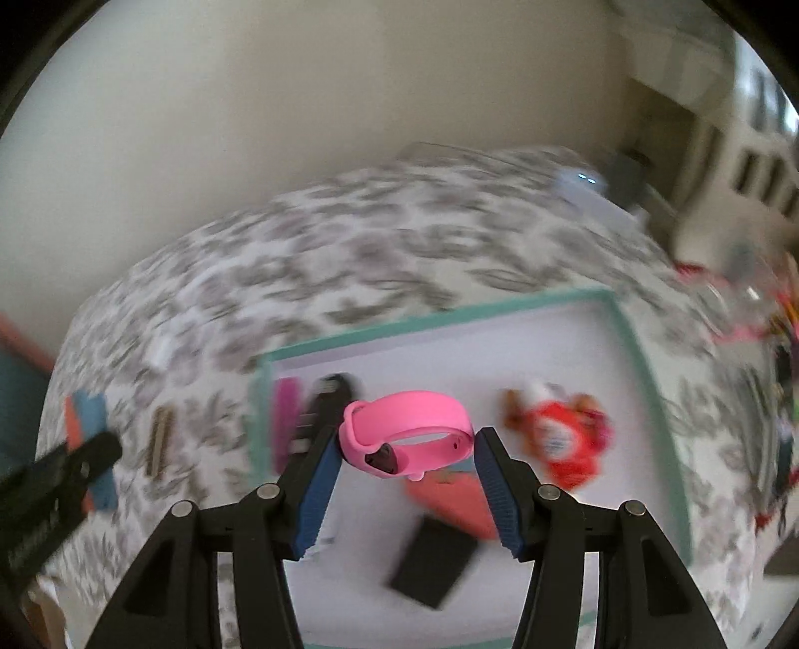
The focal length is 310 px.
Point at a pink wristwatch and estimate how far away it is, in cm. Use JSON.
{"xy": [403, 415], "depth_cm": 10.6}
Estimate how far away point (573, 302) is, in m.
0.224
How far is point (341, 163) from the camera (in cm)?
42.6
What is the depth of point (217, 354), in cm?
28.6
